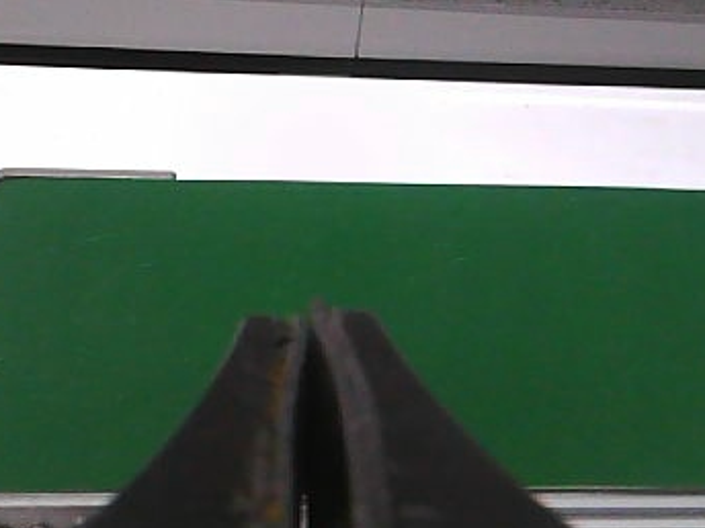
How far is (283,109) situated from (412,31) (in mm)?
93

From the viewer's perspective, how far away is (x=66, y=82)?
1.899 ft

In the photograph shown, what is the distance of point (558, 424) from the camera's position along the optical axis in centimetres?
35.7

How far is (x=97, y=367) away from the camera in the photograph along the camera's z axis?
0.353 meters

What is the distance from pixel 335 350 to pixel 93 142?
46.4 centimetres

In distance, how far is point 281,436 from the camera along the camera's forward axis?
0.089 m

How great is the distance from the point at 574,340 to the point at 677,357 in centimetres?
3.7

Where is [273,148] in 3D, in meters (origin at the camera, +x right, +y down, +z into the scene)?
(-0.044, -0.064, 0.557)

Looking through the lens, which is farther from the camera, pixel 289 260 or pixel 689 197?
pixel 689 197

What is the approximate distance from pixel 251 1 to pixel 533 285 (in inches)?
10.55

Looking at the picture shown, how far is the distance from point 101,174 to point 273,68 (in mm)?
216

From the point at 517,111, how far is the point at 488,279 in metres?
0.230

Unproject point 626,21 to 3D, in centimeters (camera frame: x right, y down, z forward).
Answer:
(16.5, -14.6, 60.4)

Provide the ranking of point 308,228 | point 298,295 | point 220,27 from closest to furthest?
point 298,295 < point 308,228 < point 220,27

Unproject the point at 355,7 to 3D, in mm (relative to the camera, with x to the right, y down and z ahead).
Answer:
(2, -151, 581)

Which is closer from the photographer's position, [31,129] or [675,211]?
[675,211]

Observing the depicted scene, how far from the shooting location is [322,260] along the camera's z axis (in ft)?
1.316

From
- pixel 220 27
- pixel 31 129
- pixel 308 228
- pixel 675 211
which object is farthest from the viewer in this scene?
pixel 220 27

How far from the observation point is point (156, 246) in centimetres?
39.8

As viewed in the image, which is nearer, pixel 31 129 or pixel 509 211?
pixel 509 211

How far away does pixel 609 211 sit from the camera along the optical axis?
0.440m

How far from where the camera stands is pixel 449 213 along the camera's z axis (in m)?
0.429

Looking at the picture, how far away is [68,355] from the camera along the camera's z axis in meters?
0.356
